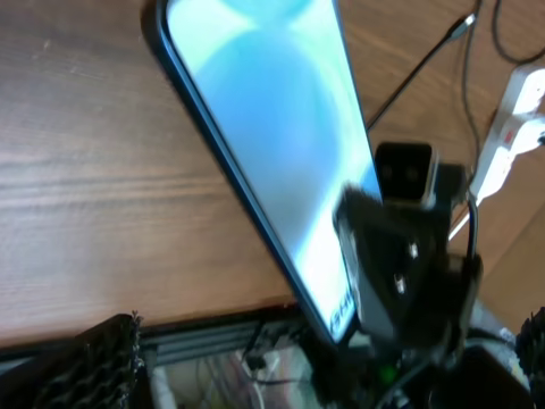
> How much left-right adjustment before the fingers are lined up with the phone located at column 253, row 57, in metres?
0.019 metres to the left
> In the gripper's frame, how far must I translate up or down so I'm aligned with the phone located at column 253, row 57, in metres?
0.064 metres up
